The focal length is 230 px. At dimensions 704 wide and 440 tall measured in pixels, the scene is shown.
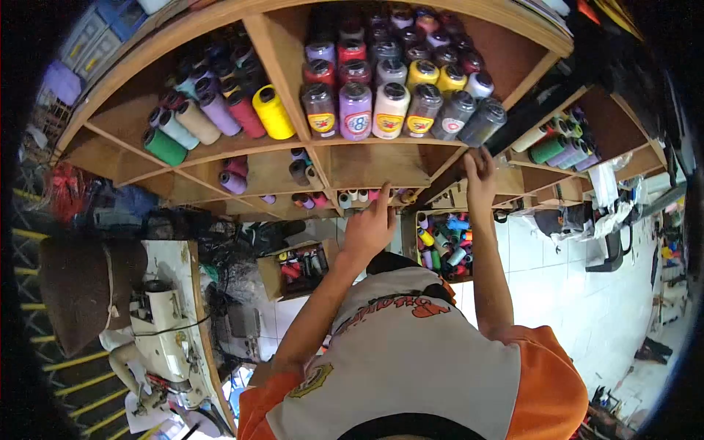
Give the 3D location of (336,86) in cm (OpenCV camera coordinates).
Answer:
(-2.8, -19.0, 26.4)

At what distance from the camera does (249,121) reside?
1.049ft

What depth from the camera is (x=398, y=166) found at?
68.4cm

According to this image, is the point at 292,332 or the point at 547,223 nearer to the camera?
the point at 292,332

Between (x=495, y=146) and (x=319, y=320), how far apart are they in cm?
59.8

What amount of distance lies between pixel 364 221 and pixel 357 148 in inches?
14.11

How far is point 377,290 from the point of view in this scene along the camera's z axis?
42.8cm

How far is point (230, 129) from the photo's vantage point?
0.342 m

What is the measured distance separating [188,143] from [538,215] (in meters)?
2.031

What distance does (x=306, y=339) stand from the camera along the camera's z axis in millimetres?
327

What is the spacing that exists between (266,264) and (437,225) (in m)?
0.902

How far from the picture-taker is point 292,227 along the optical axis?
1363 mm

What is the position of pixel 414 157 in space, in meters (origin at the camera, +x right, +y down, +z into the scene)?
(0.194, -0.230, 0.721)

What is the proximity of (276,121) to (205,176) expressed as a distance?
1.301 feet

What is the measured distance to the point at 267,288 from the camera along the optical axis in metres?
1.037

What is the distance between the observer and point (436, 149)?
65.7 centimetres

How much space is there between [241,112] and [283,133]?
3.31 inches

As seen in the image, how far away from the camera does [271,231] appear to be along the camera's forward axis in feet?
4.382

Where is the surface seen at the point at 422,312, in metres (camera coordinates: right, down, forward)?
(0.089, 0.118, 0.283)
